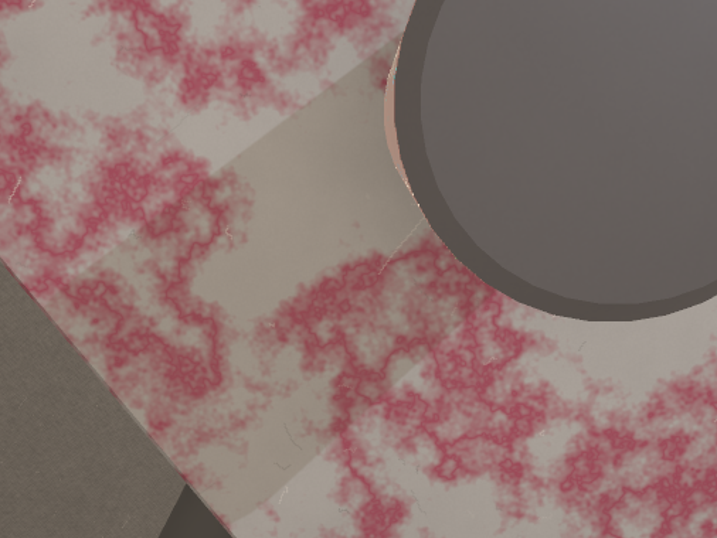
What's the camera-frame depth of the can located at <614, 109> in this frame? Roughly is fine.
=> 124 mm.
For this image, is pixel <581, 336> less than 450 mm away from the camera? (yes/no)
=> Yes.
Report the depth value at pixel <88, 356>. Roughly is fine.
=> 247 mm.
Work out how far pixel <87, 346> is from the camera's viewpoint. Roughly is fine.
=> 246 mm.
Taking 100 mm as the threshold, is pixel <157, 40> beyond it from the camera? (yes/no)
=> Yes.
